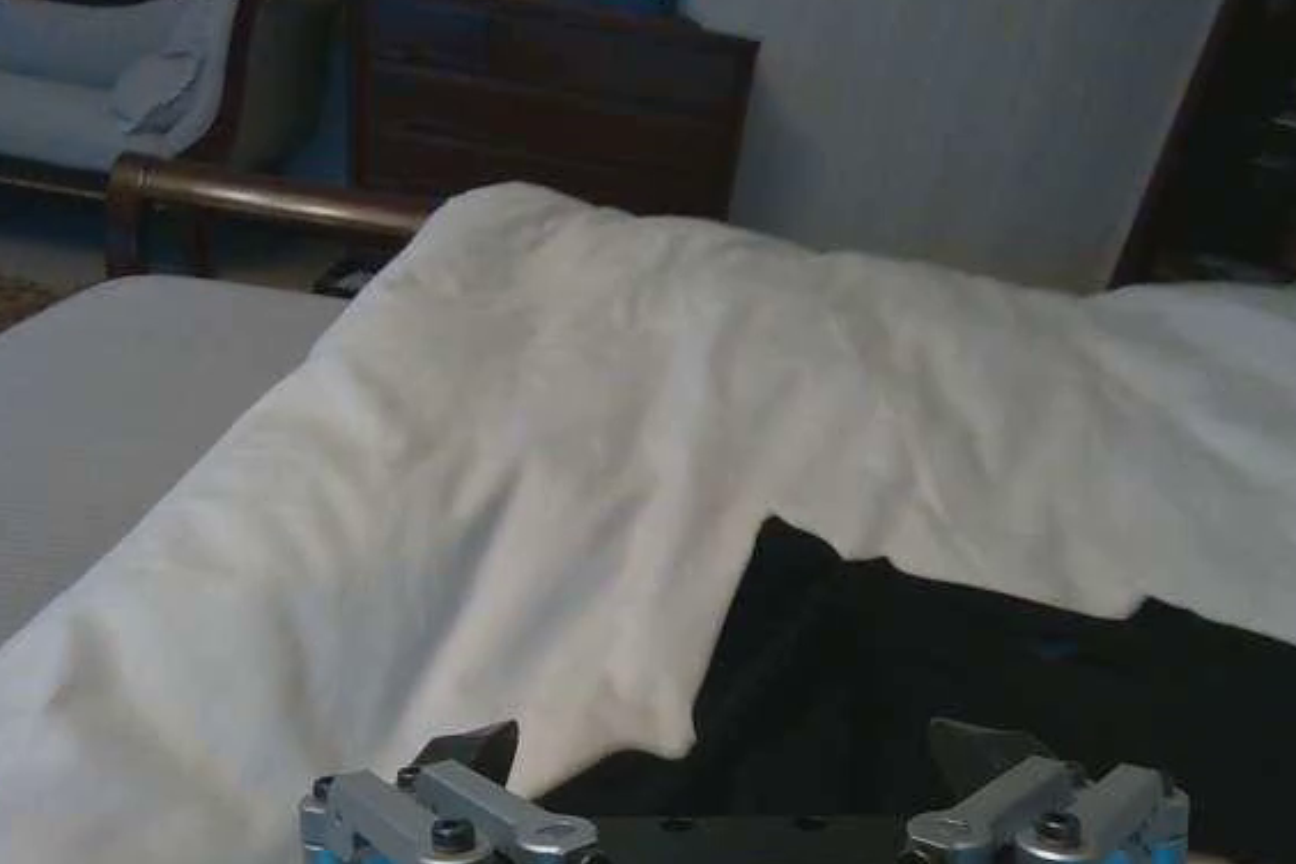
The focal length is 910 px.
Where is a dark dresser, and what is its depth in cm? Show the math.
Location: (486, 83)
Opposite edges: (353, 80), (742, 111)
Span in pixels = √((742 - 353)² + (111 - 80)²) = 390 px
Actual span ≈ 112.4 cm
Distance = focal length × actual span / span in pixels = 910 × 112.4 / 390 = 262.3 cm
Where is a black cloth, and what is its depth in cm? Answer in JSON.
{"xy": [839, 656], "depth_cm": 42.7}
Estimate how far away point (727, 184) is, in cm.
277.4
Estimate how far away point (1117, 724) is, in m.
0.45
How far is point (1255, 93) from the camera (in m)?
2.91
